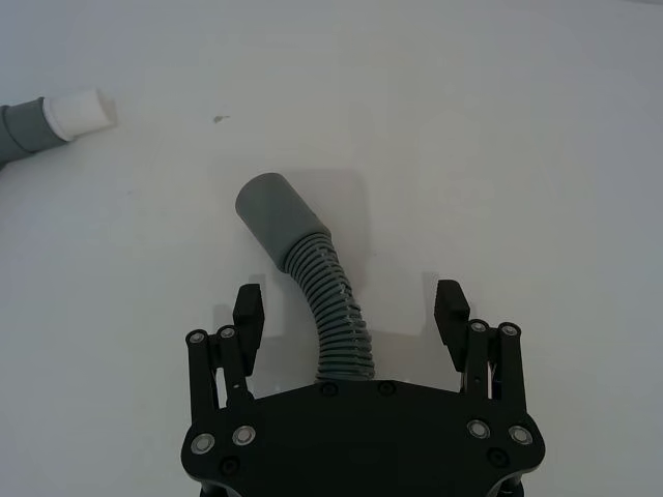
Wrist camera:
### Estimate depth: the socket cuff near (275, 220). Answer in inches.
6.8 inches

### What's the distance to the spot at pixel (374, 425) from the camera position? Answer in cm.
10.4 centimetres

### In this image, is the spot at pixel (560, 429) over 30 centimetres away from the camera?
No

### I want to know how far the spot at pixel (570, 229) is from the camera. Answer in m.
0.188 metres

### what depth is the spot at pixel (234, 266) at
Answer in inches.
7.5 inches

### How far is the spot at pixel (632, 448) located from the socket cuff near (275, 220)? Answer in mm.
163 millimetres

